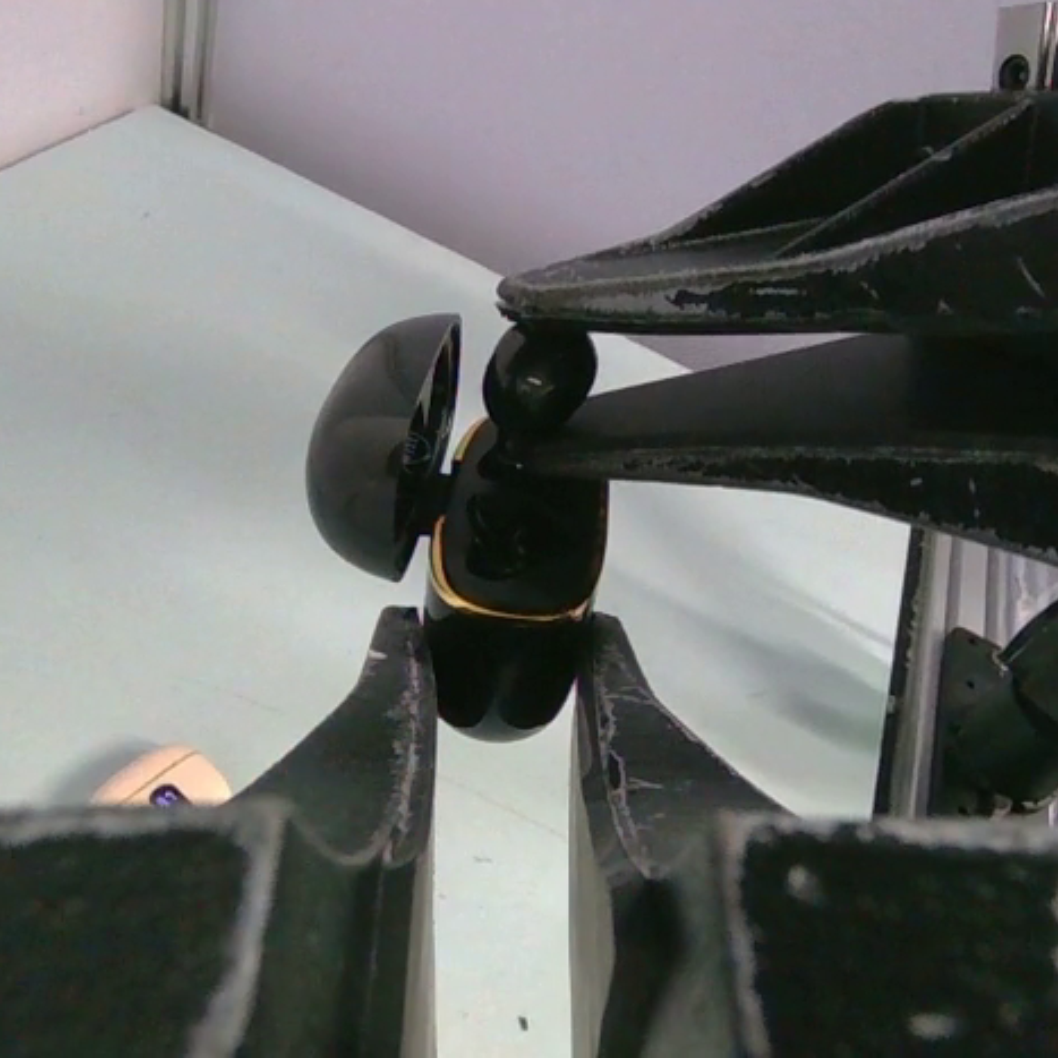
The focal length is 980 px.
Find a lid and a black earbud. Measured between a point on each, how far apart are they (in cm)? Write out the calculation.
Lid: at (370, 451), depth ~ 11.8 cm
Black earbud: at (538, 379), depth ~ 13.3 cm
Gap across the image ~ 2.3 cm
Depth gap = 13.3 - 11.8 = 1.5 cm
Straight-line distance = sqrt(gap across the image**2 + depth gap**2) = sqrt(2.3**2 + 1.5**2) = 2.7 cm
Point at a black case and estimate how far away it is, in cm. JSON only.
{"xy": [515, 585], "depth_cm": 12.4}
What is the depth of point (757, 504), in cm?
69.2
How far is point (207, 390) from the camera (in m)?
0.60
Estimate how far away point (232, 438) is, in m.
0.58
